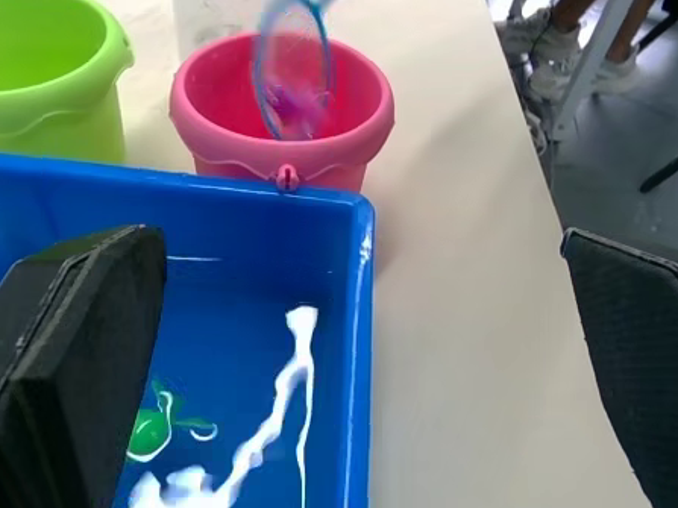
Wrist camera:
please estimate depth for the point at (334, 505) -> approx. 19.3cm
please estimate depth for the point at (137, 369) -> approx. 8.3cm
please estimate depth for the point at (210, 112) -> approx. 32.9cm
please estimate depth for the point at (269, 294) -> approx. 30.2cm
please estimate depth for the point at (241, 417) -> approx. 26.4cm
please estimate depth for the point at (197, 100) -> approx. 31.9cm
